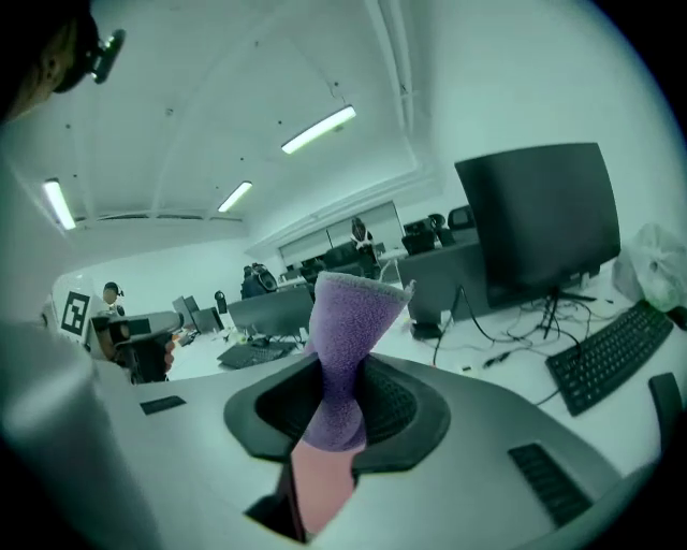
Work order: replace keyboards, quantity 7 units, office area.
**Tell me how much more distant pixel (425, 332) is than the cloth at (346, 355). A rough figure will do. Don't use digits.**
thirty-eight centimetres

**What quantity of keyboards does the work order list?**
7 units

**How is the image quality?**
It is a wide fisheye view with dark corners, a greenish tint and some blur near the left edge.

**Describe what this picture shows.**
A gripper holds a piece of purple fabric in a white office with desks, monitors and keyboards, and people in the background.

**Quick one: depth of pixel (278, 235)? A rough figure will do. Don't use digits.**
four hundred three centimetres

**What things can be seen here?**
A purple cloth held in a gripper, computer monitors, keyboards, cables, a plastic bag, desks, ceiling lights and some people.

